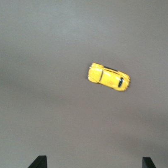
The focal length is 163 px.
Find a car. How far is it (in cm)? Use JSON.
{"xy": [109, 77], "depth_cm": 39.4}
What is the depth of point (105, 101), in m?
0.440
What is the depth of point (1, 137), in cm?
50.1
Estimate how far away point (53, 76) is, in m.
0.441
